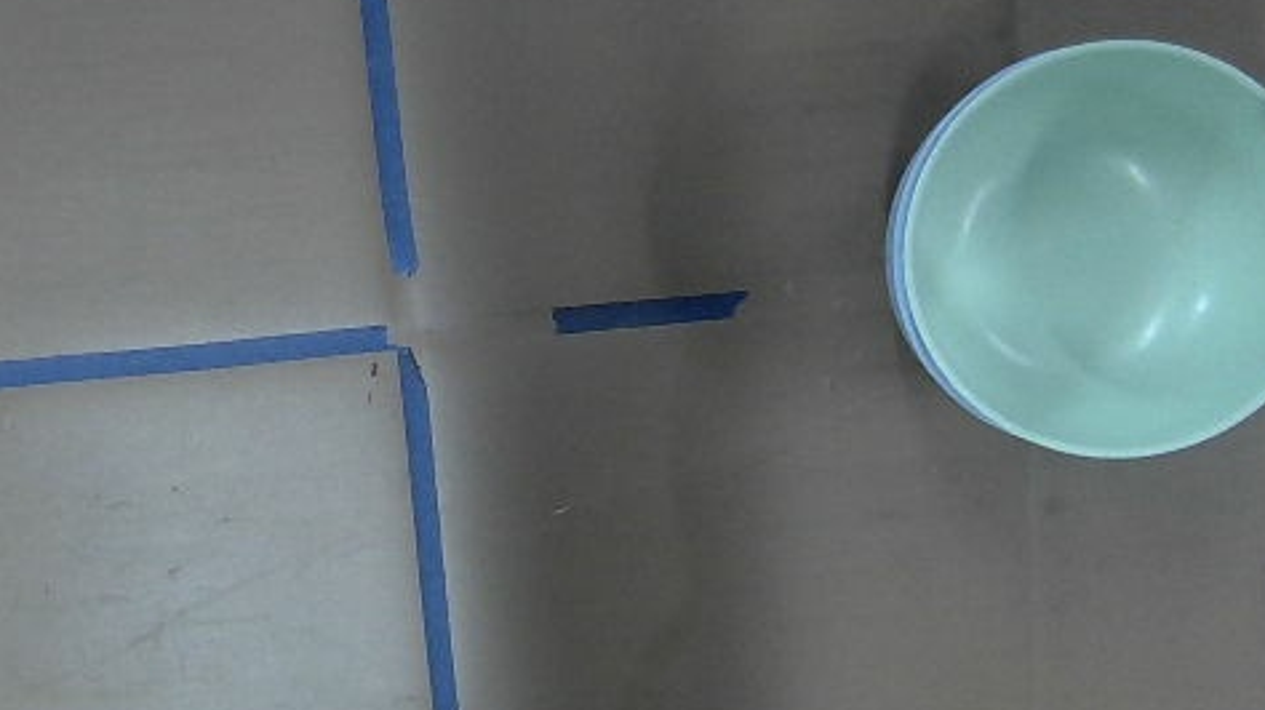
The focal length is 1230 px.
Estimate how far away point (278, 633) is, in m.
0.48
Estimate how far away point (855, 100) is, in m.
0.46
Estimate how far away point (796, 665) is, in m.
0.49
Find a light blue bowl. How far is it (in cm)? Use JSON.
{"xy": [1108, 273], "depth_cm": 46.2}
